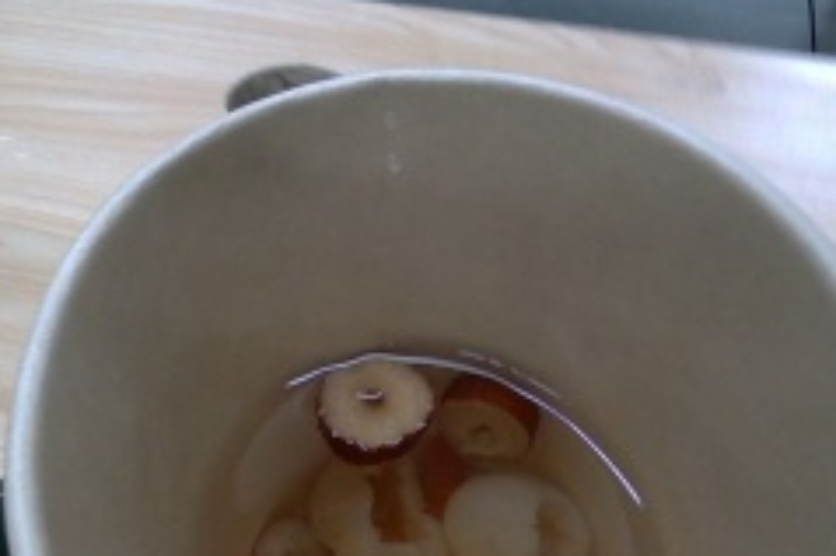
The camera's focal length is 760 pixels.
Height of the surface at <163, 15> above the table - 0.0cm
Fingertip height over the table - 7.0cm
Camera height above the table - 16.1cm
